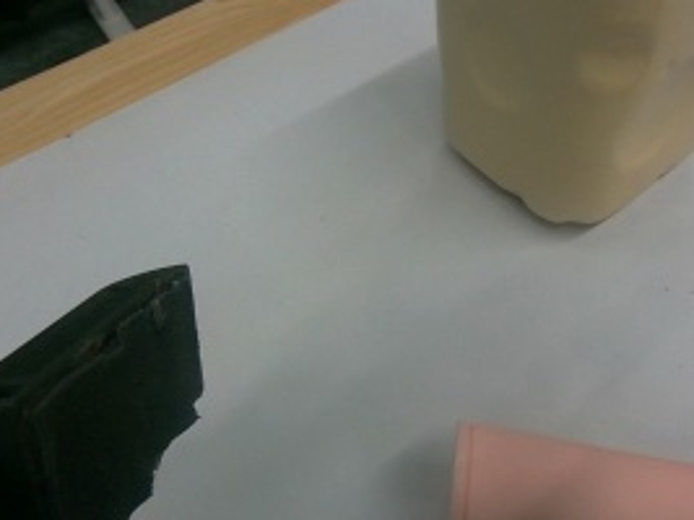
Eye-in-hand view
| the surface at 222,188 observed depth | 248 mm. |
| depth of the surface at 217,250 | 228 mm. |
| range the surface at 66,40 to the surface at 35,89 | 1383 mm. |
| camera proximity the surface at 549,167 vs the surface at 19,159 | The surface at 549,167. |
| viewer distance to the surface at 469,214 | 218 mm. |
| the surface at 222,188 → the surface at 469,214 length | 105 mm. |
| depth to the surface at 35,89 | 344 mm. |
| camera depth of the surface at 66,40 | 1534 mm. |
